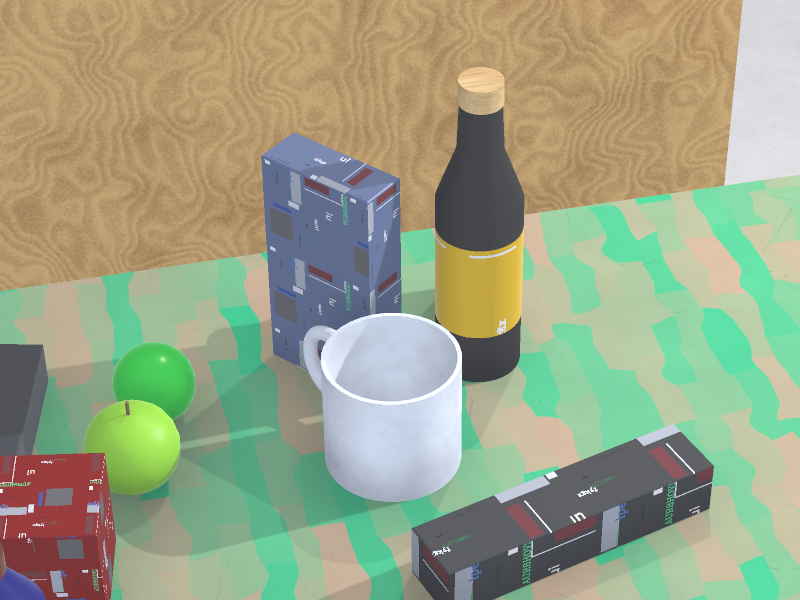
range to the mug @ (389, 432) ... 1.40 m
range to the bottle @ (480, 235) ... 1.45 m
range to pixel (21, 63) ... 1.83 m
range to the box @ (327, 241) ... 1.46 m
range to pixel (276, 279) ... 1.51 m
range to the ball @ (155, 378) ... 1.47 m
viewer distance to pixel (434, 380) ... 1.48 m
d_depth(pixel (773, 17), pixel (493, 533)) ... 1.82 m
